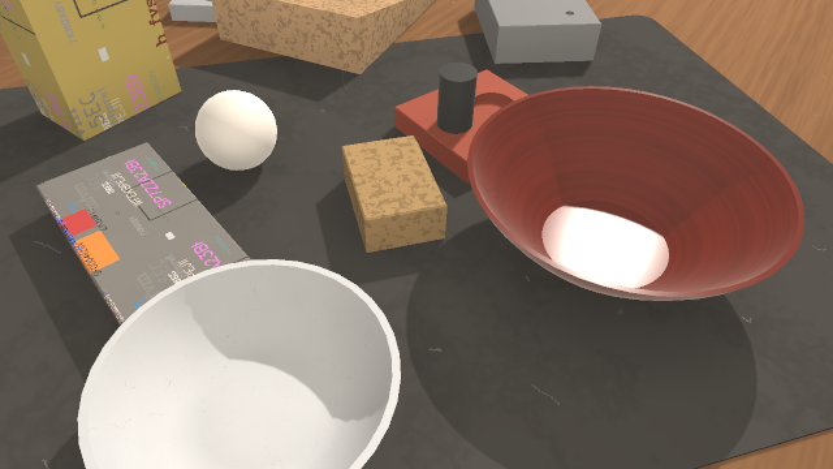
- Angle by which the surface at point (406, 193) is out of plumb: 90 degrees
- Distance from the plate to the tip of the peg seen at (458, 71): 3.3 cm
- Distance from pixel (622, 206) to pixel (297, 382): 18.9 cm
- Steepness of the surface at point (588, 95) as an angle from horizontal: 58 degrees
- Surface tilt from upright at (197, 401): 90 degrees
